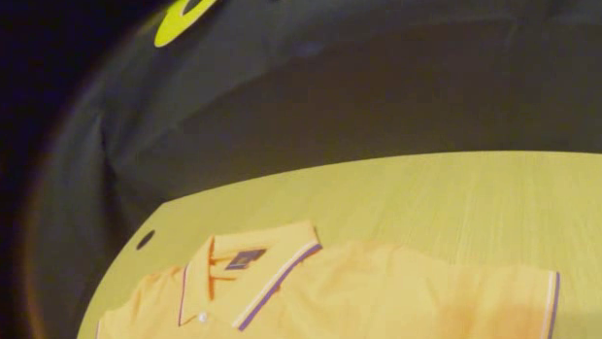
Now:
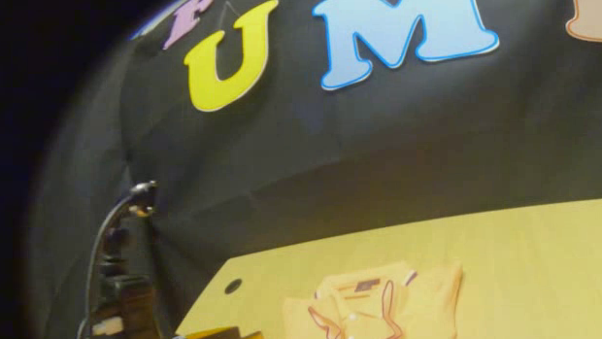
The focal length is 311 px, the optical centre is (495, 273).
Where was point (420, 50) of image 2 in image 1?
out of view
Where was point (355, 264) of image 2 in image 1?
[254, 226]
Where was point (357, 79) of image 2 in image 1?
out of view
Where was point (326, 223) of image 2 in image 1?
[253, 164]
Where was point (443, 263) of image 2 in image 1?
[362, 238]
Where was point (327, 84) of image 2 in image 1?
out of view
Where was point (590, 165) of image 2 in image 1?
out of view
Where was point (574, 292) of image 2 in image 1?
out of view
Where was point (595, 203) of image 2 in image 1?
out of view
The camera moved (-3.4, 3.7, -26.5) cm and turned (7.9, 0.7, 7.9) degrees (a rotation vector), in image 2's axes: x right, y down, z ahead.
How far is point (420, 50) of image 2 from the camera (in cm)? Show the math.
In image 1: out of view, so can't triangulate
Depth by eye ~ 43.6 cm
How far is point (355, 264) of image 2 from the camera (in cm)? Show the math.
In image 1: (254, 226)
Lens distortion: too large to triangulate
Depth by eye ~ 56.1 cm
